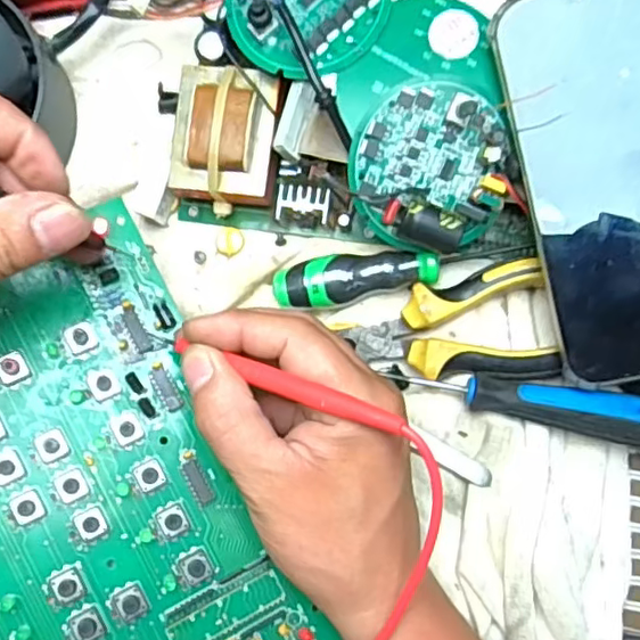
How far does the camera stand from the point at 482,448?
31.4 cm

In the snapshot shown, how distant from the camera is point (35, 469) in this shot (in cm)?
26.7

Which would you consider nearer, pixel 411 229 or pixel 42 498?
pixel 42 498

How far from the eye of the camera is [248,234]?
0.351 metres

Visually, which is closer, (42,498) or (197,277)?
(42,498)

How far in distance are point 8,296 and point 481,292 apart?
20.7 cm

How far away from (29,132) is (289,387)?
13.0 centimetres

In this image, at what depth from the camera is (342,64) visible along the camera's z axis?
31.0 cm

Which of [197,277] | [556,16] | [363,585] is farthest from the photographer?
[197,277]

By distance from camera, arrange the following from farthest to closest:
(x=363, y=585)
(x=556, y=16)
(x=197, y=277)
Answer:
1. (x=197, y=277)
2. (x=556, y=16)
3. (x=363, y=585)

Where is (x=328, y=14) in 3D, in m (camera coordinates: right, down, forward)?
(0.003, -0.131, 0.311)

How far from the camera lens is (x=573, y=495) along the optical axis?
0.312m

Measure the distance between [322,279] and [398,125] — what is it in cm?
7.4

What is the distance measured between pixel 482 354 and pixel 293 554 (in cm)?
12.7

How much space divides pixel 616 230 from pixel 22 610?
11.24 inches

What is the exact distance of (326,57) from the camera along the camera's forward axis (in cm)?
31.0

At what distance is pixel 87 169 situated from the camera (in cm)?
36.1

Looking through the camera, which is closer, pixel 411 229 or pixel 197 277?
pixel 411 229

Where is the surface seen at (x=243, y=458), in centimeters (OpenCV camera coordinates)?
(-2.9, 5.2, 24.8)

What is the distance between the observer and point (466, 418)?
12.49 inches

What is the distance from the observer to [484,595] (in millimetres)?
299

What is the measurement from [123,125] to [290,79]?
10.3 centimetres

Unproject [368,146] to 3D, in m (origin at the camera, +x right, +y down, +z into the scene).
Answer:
(0.020, -0.073, 0.304)
